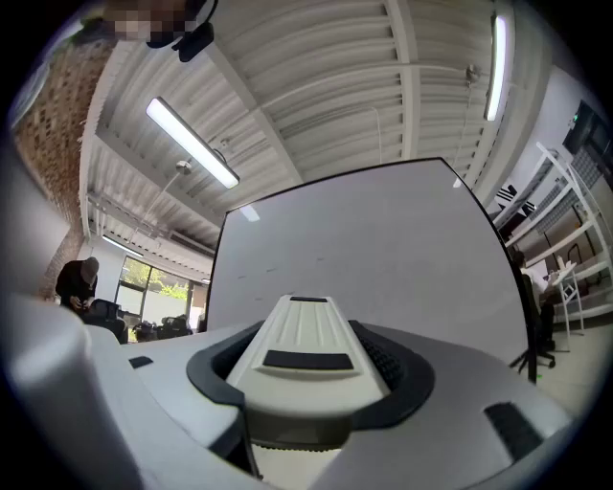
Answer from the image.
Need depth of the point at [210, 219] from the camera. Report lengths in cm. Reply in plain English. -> The camera is separated from the point at [210, 219] by 217.2cm.
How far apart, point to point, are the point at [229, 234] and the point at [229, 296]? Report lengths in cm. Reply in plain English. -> As the crow flies, the point at [229, 234] to the point at [229, 296] is 29.2cm.
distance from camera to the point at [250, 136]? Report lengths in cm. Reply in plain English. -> Relative to the camera, the point at [250, 136] sits at a depth of 130.6cm.
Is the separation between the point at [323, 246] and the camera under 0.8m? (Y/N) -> Y
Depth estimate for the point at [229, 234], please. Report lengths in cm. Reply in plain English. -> The camera sees the point at [229, 234] at a depth of 63.7cm.
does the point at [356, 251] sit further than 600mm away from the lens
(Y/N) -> N
